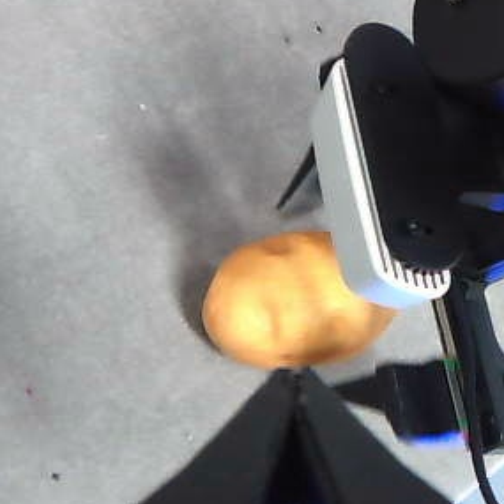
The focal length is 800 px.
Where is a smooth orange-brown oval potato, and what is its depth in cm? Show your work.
Location: (282, 310)
Edge pixels: (238, 250), (331, 361)
Size in pixels = √((331 - 238)² + (361 - 250)²) = 145 px
Real size ≈ 6.5 cm
Depth = focal length × real size / size in pixels = 800 × 6.5 / 145 = 35.9 cm
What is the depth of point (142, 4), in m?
0.427
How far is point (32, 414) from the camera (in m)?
0.329
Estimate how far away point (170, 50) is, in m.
0.422
